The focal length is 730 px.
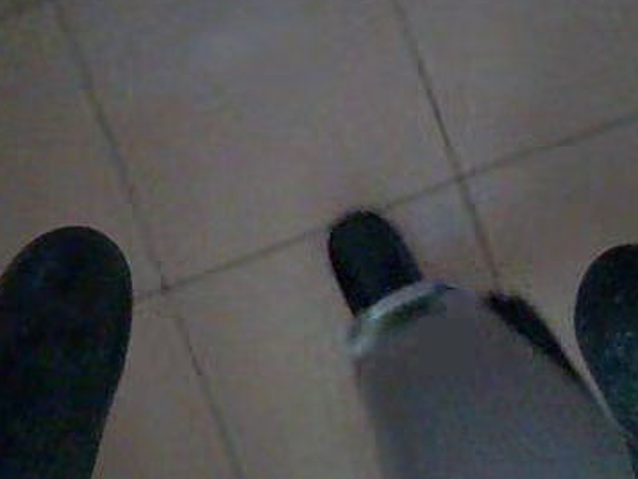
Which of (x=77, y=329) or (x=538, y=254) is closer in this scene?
(x=77, y=329)

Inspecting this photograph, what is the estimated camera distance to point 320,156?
0.65m

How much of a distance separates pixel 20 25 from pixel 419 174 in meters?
0.39

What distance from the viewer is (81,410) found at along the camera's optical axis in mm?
80

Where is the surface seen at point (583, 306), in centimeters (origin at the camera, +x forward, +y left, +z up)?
(10.3, -3.8, -1.0)

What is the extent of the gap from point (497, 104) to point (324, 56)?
16.0cm

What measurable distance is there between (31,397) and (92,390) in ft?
0.05

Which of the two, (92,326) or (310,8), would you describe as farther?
(310,8)

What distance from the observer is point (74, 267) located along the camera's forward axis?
0.289ft

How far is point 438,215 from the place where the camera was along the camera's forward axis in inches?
25.63

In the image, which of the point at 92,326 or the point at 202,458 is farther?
the point at 202,458

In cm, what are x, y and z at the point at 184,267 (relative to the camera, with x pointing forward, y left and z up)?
(66.9, 12.5, -2.6)

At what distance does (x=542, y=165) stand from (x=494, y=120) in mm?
58

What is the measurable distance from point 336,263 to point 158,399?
21.7 centimetres

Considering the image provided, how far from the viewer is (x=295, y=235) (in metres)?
0.66

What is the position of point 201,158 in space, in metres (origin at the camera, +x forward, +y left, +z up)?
(0.658, 0.108, 0.074)

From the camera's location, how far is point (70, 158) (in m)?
0.66

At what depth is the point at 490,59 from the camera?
24.98 inches

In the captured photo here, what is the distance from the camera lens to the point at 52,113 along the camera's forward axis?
2.160ft

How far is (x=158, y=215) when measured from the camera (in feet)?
2.18

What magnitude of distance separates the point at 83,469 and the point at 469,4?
2.021 ft
